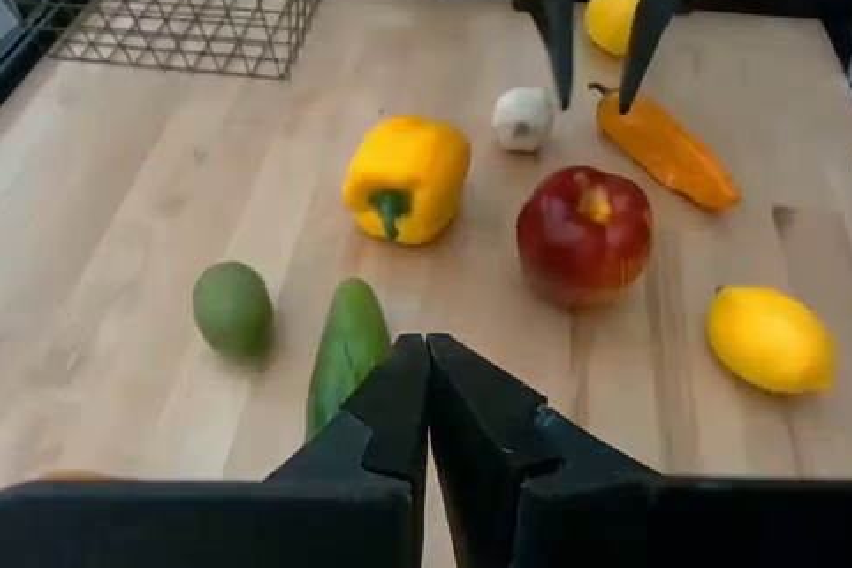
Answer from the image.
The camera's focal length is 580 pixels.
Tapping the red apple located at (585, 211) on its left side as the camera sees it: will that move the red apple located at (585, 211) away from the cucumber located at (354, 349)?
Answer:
yes
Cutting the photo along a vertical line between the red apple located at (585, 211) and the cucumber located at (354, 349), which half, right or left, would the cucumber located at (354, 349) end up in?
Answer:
left
